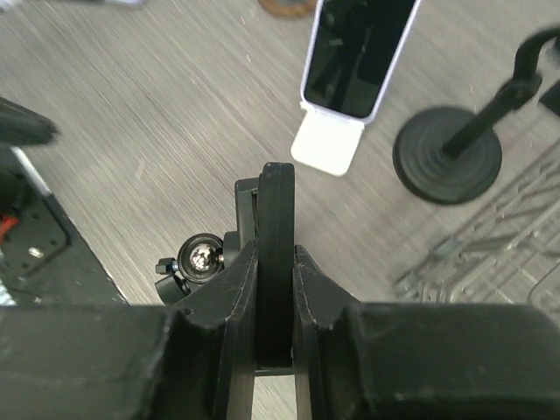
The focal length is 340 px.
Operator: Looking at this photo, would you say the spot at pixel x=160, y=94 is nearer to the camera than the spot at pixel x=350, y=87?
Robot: No
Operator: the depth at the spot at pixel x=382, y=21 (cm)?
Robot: 26.4
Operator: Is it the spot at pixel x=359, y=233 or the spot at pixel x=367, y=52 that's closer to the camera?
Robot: spot at pixel x=367, y=52
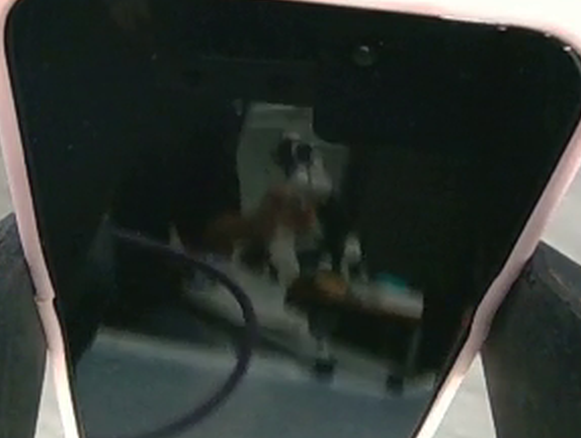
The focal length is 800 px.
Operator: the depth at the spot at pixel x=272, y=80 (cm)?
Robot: 9.3
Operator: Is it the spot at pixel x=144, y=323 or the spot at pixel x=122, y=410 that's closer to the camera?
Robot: spot at pixel x=144, y=323
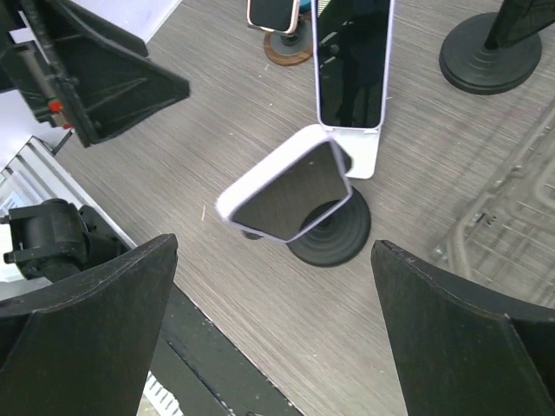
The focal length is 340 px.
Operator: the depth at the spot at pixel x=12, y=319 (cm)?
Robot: 6.0
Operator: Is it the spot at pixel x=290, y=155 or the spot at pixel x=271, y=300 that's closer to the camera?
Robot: spot at pixel x=290, y=155
